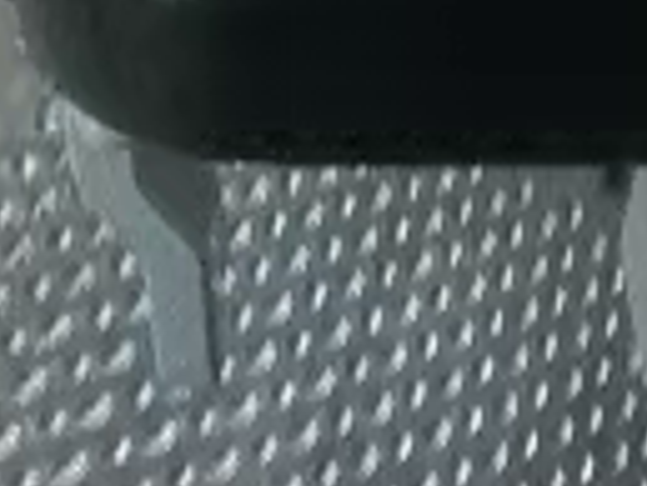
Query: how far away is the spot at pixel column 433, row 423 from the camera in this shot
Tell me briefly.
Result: Roughly 47.3 cm.
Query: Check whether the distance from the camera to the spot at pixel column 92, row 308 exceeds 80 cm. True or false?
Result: false
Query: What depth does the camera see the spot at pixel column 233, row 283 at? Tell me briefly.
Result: The depth is 47.7 cm.
